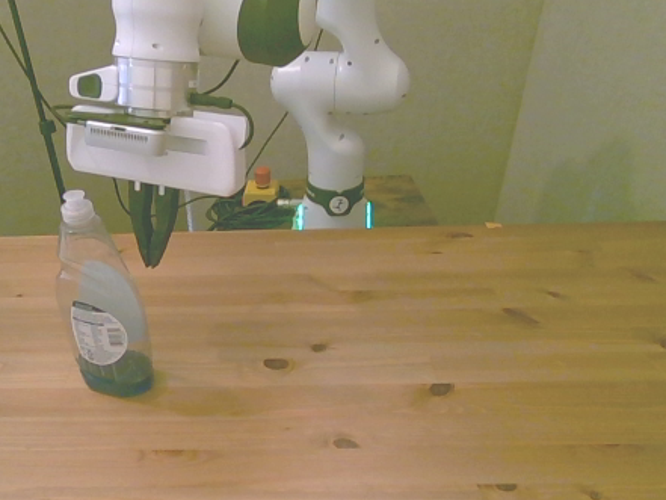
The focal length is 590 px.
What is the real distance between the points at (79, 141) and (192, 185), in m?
0.14
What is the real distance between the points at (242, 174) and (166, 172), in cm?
7.9
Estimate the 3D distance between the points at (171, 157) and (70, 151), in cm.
12.3
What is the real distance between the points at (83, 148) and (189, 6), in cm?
19.0
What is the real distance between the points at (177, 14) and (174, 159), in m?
0.14
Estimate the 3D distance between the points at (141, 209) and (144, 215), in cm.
0.8
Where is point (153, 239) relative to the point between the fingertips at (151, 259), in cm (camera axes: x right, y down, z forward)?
0.5, -2.1, -2.3
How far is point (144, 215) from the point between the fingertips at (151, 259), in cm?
5.5
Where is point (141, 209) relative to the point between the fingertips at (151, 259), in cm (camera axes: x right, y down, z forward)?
-0.7, -5.4, -3.1
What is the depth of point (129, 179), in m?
0.64
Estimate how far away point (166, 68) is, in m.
0.56
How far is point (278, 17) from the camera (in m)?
0.57
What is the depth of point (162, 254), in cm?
67.2
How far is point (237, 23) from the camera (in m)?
0.59
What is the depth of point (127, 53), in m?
0.56
